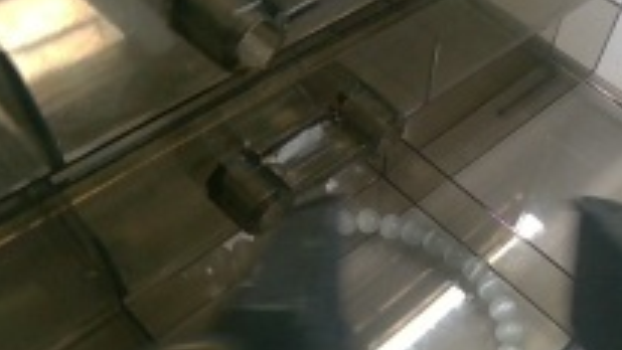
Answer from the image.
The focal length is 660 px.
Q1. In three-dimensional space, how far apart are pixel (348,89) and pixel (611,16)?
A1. Taking depth into account, pixel (348,89) and pixel (611,16) are 0.099 m apart.

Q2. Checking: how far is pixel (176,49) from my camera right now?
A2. The z-distance from the camera to pixel (176,49) is 0.086 m.

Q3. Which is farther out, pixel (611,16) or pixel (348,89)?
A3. Measured from the camera, the farther of pixel (611,16) and pixel (348,89) is pixel (611,16).

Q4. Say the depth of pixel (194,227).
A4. From the lens, pixel (194,227) is about 0.111 m away.

